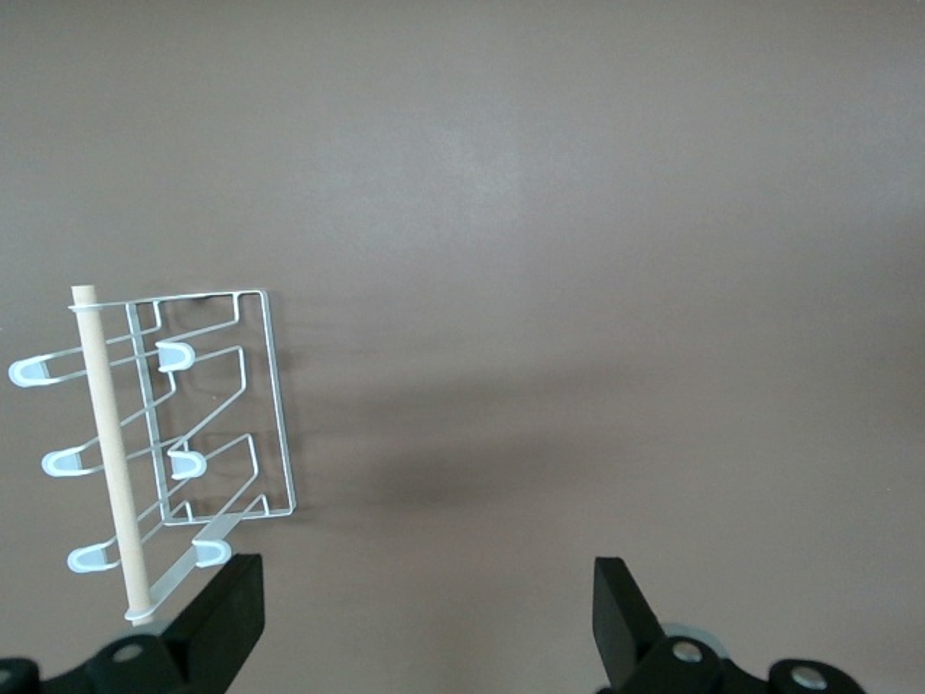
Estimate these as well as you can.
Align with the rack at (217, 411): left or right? Left
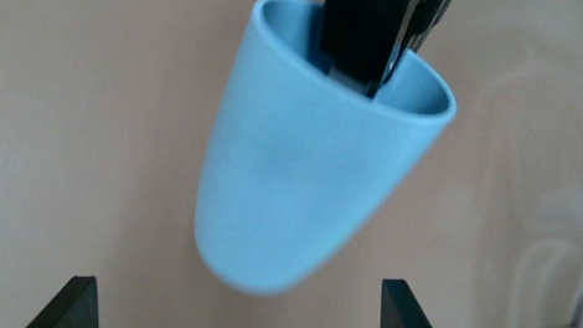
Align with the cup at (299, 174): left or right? Right
